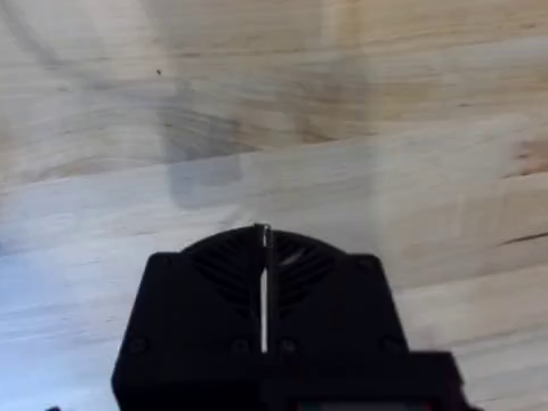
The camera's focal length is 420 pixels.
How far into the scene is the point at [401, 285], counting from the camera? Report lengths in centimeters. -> ~32.2cm
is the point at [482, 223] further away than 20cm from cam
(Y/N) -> Y
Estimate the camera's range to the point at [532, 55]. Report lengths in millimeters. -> ~233mm
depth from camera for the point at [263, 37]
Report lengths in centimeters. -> ~20.1cm
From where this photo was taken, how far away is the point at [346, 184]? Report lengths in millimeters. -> ~258mm
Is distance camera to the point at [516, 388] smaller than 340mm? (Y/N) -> N
